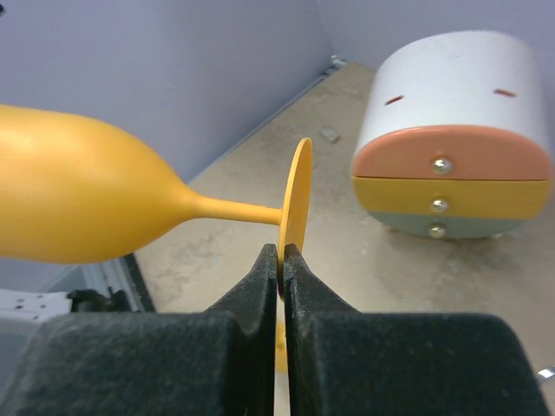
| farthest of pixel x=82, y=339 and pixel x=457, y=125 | pixel x=457, y=125 |
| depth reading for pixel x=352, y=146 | 712 mm |
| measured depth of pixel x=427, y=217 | 480 mm |
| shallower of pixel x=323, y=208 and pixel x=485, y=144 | pixel x=485, y=144 |
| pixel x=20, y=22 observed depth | 525 mm |
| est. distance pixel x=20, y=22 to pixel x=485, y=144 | 682 mm |
